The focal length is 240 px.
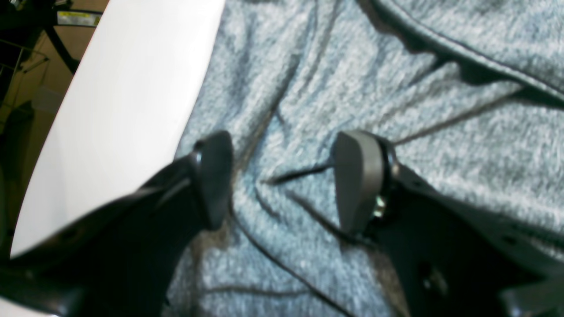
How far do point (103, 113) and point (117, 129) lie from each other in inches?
1.12

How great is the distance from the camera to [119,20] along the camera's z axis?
8.82 inches

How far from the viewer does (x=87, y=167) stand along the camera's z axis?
18.7 centimetres

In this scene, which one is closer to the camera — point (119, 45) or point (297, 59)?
point (297, 59)

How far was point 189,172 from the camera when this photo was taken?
8.2 cm

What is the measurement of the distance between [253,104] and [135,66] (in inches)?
5.41

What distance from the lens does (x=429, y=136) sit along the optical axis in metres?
0.10

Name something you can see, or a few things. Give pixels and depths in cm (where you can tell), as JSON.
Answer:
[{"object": "table", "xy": [132, 88], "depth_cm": 19.0}, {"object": "wrinkled t-shirt", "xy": [397, 88]}]

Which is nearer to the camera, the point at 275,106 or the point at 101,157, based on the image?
the point at 275,106

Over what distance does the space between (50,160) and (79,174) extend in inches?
1.99

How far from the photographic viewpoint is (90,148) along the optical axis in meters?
0.19

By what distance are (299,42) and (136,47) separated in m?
0.15

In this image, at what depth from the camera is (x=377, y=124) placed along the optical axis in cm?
10.7

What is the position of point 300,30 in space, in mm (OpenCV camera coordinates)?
(8, -77, 140)

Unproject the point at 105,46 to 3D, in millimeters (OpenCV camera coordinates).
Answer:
(-169, -107, 221)

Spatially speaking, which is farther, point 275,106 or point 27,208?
point 27,208

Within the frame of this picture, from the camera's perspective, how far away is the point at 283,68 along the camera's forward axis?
0.13 m

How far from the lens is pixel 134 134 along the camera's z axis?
17.6 cm
